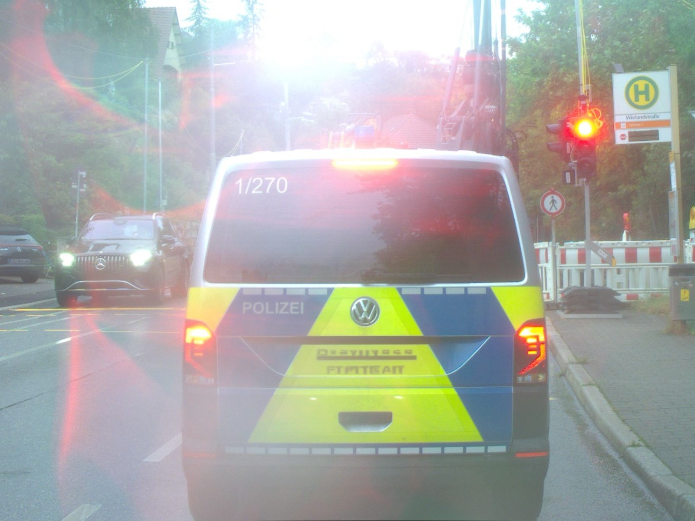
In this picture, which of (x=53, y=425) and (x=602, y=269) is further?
(x=602, y=269)

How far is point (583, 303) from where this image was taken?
73.1ft

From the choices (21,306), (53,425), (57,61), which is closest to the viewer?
(53,425)

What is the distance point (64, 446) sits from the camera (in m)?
10.6

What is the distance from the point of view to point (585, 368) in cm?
1523

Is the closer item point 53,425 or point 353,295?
point 353,295

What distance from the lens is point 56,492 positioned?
8917 mm

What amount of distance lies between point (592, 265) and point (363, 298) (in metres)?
17.6

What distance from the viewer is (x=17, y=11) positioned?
148ft

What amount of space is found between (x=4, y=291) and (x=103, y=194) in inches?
463

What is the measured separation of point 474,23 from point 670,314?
3586cm

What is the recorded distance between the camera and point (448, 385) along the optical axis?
6.99 meters

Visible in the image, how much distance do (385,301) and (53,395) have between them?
7.50m

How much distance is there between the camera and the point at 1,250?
119 feet

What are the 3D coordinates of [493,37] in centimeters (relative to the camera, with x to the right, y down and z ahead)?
(567, -866, 5790)

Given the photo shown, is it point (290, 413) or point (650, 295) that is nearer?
point (290, 413)

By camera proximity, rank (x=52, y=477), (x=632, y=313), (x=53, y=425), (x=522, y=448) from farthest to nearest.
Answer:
(x=632, y=313)
(x=53, y=425)
(x=52, y=477)
(x=522, y=448)

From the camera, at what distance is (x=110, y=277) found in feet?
91.8

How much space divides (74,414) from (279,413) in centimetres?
582

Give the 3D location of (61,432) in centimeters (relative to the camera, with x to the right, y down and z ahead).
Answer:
(-219, 131, 1144)

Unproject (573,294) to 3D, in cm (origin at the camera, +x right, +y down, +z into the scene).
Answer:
(343, 51, 2251)

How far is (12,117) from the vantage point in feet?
99.4

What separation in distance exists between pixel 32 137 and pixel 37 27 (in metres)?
19.3
